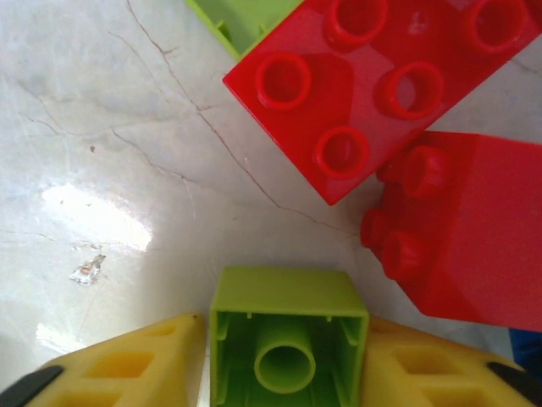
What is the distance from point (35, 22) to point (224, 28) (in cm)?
4.6

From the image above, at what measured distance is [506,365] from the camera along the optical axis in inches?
2.42

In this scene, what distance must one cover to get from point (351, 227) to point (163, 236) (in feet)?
0.16

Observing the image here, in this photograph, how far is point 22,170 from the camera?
0.08 m

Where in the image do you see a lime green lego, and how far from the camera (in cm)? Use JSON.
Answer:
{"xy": [288, 335], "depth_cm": 7.6}

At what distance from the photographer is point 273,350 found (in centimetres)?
8.5

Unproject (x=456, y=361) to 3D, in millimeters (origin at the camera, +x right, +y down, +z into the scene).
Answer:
(36, 30, 63)

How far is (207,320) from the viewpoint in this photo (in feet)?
0.30

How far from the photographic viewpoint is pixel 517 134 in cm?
8.0

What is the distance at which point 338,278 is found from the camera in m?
0.08

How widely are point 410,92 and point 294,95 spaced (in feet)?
0.07

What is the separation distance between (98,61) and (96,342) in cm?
7.5

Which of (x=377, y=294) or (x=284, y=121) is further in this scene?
(x=377, y=294)

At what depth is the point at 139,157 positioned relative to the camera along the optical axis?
0.08 m

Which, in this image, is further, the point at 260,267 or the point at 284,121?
the point at 260,267

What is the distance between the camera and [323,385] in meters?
0.08

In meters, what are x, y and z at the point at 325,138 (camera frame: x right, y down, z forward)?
(0.011, -0.012, 0.060)
